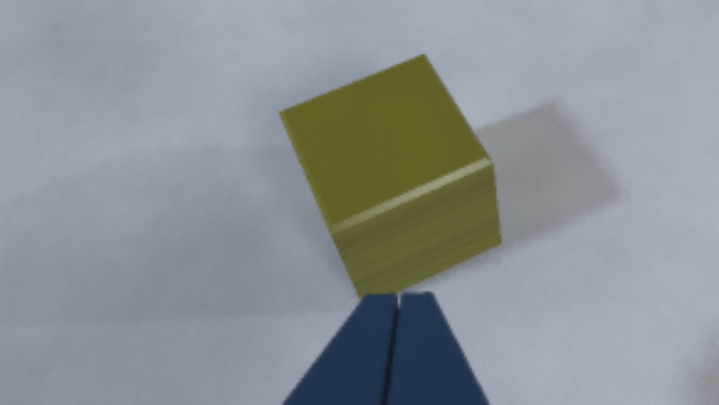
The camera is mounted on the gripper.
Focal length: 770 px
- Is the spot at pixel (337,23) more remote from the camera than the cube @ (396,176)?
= yes
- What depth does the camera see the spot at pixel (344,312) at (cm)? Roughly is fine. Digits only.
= 20
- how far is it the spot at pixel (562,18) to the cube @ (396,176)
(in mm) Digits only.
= 103
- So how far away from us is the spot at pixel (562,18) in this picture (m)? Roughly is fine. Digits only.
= 0.24
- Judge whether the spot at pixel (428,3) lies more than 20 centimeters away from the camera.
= yes
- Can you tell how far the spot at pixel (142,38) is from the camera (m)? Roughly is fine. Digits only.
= 0.27
